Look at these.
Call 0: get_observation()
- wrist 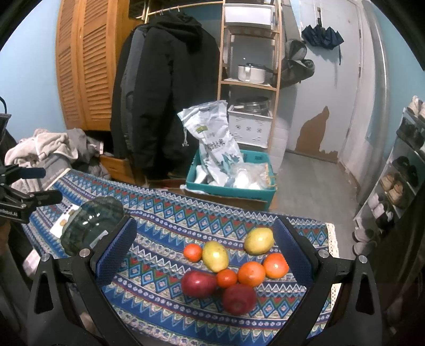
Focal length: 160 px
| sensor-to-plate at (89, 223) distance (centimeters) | 42.8 |
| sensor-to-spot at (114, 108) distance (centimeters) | 69.7 |
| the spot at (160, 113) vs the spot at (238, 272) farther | spot at (160, 113) |
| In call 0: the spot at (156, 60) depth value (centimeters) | 54.9 |
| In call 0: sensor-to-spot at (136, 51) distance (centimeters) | 55.0 |
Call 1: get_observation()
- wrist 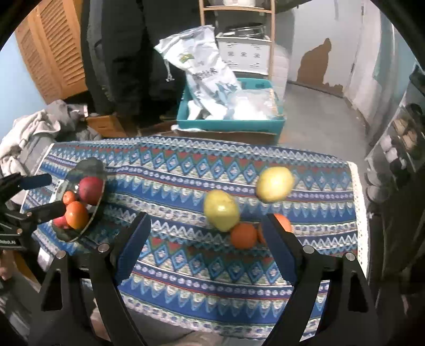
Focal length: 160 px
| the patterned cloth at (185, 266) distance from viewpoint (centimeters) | 26.9 |
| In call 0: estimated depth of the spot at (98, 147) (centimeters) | 102.9 |
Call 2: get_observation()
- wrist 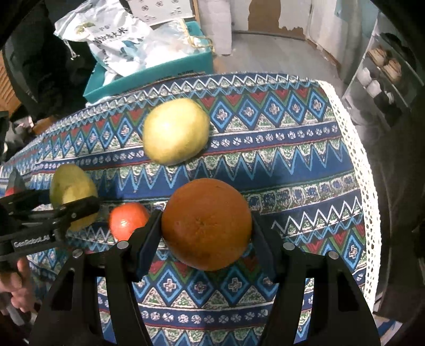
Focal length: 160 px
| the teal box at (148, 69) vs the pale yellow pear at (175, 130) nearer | pale yellow pear |
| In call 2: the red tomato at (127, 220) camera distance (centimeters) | 14.4 |
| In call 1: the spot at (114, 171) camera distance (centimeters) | 40.1 |
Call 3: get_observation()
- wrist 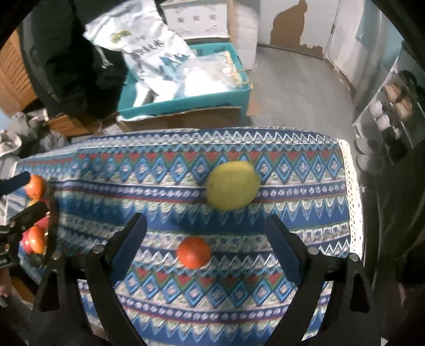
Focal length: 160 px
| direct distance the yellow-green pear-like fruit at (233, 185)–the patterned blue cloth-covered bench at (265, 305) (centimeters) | 20.7 |
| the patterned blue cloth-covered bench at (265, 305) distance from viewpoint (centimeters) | 18.4 |
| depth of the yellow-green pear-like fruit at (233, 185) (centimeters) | 21.1 |
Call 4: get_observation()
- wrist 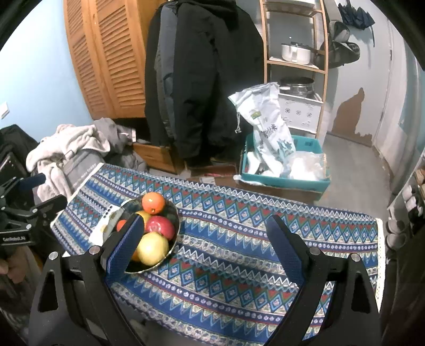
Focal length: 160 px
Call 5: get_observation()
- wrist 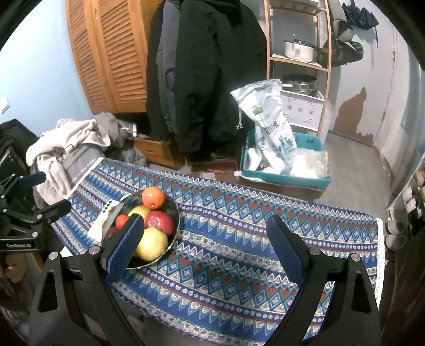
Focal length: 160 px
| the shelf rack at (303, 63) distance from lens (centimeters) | 50.4 |
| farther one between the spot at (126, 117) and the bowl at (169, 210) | spot at (126, 117) |
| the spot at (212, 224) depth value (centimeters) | 40.0 |
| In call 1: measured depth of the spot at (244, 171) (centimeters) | 36.3 |
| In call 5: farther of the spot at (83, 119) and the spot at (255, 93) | spot at (83, 119) |
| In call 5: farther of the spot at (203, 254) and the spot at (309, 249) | spot at (203, 254) |
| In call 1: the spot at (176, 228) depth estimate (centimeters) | 31.3 |
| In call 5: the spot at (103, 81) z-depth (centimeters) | 77.5 |
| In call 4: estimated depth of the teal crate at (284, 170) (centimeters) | 57.6 |
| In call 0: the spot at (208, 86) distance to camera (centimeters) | 72.5 |
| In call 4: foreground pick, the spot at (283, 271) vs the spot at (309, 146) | spot at (283, 271) |
